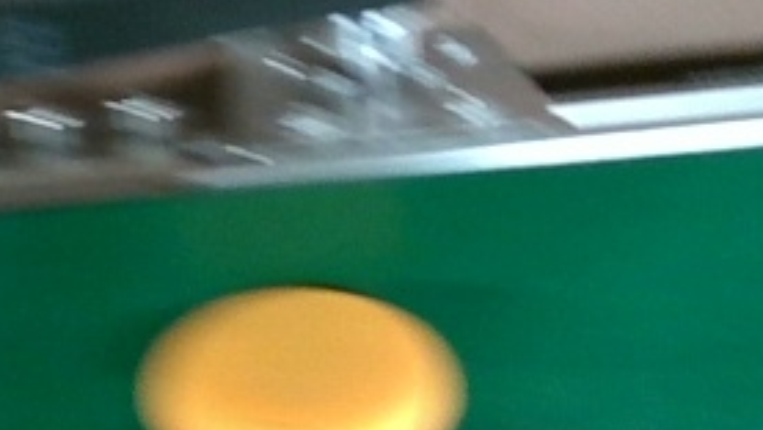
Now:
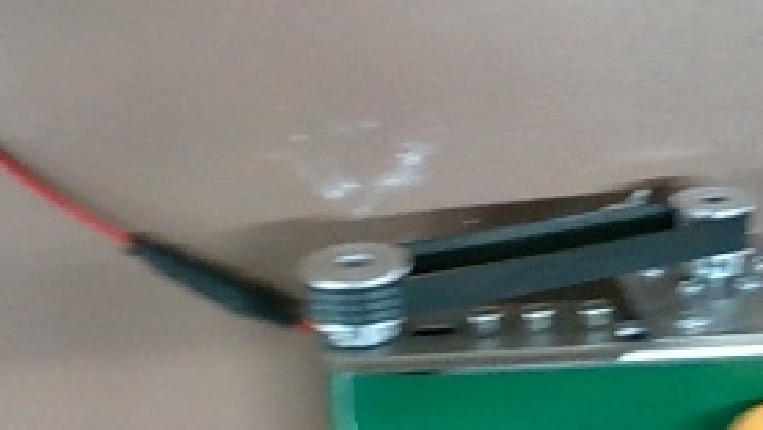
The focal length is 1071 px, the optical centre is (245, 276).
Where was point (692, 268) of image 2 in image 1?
[334, 49]
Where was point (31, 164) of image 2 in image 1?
out of view
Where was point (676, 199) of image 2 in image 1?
out of view
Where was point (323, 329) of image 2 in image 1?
out of view
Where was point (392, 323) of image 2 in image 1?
out of view
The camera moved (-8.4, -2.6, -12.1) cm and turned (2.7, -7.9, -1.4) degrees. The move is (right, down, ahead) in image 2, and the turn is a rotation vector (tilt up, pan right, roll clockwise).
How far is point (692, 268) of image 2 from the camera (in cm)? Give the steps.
Same point in image 1: (334, 49)
Lens distortion: small
Corrected for the turn = (334, 49) rotated by (-2.7, 7.9, 1.4) degrees = (489, 101)
Shift in x = 489 - 692 = -203 px
Pixels from centre = 489 - 245 = 244 px
Depth = (focal length * move right - pixels from centre * move ahead) / shift = (1071 * (-8.4) - 244 * (-12.1)) / (-203) = (-8996.4 - (-2952.4)) / (-203) = -6044 / (-203) = 29.8 cm
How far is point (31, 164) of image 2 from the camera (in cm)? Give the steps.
Same point in image 1: out of view, so can't triangulate
Depth by eye ≈ 34.5 cm
